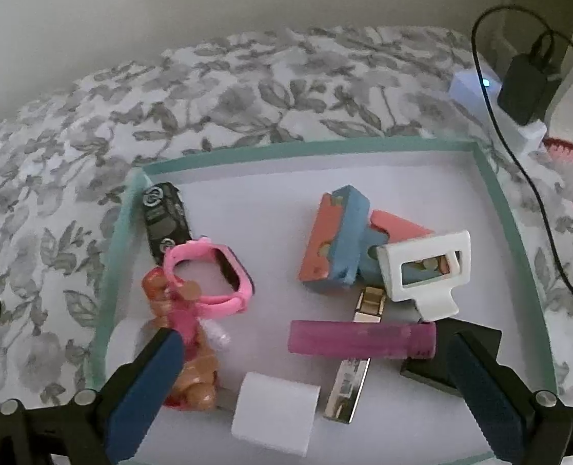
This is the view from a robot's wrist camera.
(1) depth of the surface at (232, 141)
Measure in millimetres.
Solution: It's about 288 mm away.
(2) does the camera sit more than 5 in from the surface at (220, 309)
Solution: Yes.
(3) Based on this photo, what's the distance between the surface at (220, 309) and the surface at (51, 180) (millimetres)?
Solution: Looks like 310 mm.
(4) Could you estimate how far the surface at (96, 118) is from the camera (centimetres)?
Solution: The depth is 36.1 cm.
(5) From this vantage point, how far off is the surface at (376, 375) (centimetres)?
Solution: Maybe 17.0 cm.
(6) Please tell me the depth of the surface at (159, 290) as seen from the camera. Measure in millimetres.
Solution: It's 175 mm away.
